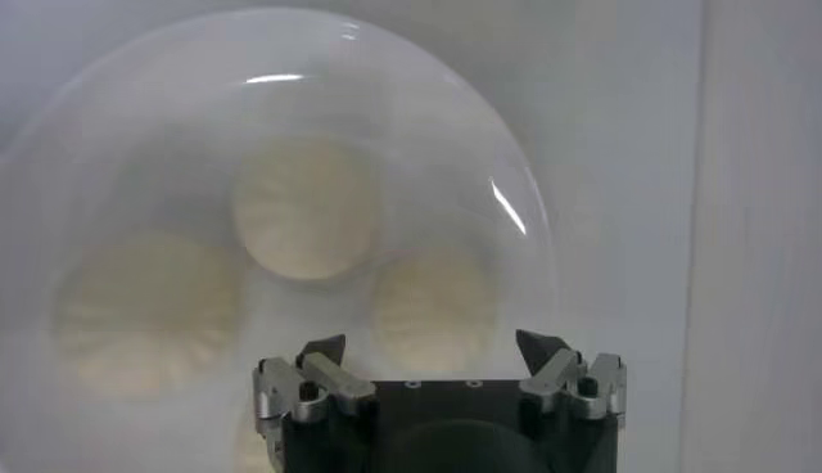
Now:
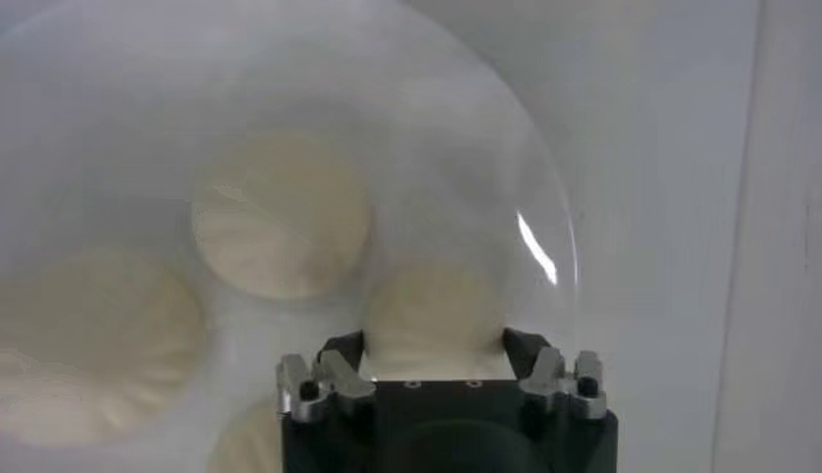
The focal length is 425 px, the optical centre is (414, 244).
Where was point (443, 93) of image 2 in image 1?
[437, 109]
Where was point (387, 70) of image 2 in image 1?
[390, 90]
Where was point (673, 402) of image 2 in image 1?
[644, 382]
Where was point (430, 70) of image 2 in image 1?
[426, 90]
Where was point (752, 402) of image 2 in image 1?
[713, 382]
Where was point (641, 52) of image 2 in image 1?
[601, 77]
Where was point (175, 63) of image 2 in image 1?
[220, 84]
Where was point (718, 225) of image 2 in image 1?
[675, 224]
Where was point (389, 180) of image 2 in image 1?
[393, 182]
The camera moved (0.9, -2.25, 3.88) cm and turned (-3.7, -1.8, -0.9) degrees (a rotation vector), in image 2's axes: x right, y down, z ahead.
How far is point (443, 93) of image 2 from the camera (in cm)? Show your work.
Same point in image 1: (437, 109)
Lens distortion: small
Without the rotation = (437, 109) rotated by (3.7, 1.8, 0.9) degrees = (454, 78)
Disparity in y = 78 - 93 = -15 px
Pixels from centre = 78 - 244 = -166 px
Depth = (focal length * move down - pixels from centre * move ahead) / disparity = (425 * (-2.25) - (-166) * 3.88) / (-15) = (-956.25 - (-644.08)) / (-15) = -312.17 / (-15) = 20.8 cm
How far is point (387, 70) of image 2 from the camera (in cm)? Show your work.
Same point in image 1: (390, 90)
Lens distortion: small
Without the rotation = (390, 90) rotated by (3.7, 1.8, 0.9) degrees = (406, 58)
Disparity in x = 406 - 387 = 19 px
Pixels from centre = 406 - 414 = -8 px
Depth = (focal length * move right - pixels from centre * move ahead) / disparity = (425 * 0.9 - (-8) * 3.88) / 19 = (382.5 - (-31.04)) / 19 = 413.54 / 19 = 21.8 cm
